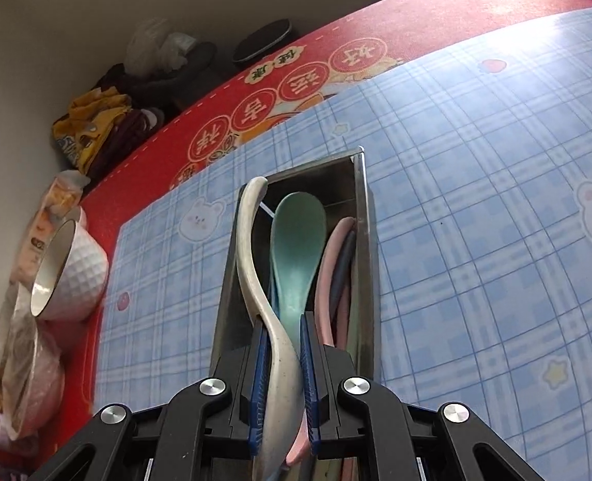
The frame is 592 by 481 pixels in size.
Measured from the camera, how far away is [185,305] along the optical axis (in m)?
0.266

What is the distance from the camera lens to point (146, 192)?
422 millimetres

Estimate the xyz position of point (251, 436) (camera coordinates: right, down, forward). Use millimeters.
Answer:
(-10, 46, 64)

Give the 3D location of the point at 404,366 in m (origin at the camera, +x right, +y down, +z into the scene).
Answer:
(0.059, 0.067, 0.156)

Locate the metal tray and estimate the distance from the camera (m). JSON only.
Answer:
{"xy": [365, 227], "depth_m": 0.163}

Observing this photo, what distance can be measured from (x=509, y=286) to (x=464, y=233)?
0.043 m

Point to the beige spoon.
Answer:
(261, 302)

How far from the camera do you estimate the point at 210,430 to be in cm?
6.6

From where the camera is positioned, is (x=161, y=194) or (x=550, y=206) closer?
(x=550, y=206)

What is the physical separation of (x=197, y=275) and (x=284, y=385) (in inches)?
7.85

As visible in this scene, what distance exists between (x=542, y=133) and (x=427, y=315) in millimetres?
156

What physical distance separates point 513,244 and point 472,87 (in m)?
0.148

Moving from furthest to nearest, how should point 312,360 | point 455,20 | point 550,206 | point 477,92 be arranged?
1. point 455,20
2. point 477,92
3. point 550,206
4. point 312,360

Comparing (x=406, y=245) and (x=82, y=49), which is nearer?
(x=406, y=245)

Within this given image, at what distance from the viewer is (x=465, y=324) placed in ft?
0.490

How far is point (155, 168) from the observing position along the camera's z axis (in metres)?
0.449

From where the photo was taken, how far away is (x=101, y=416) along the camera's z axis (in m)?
0.059

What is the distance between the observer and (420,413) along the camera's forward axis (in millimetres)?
71

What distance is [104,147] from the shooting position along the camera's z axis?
0.652 m
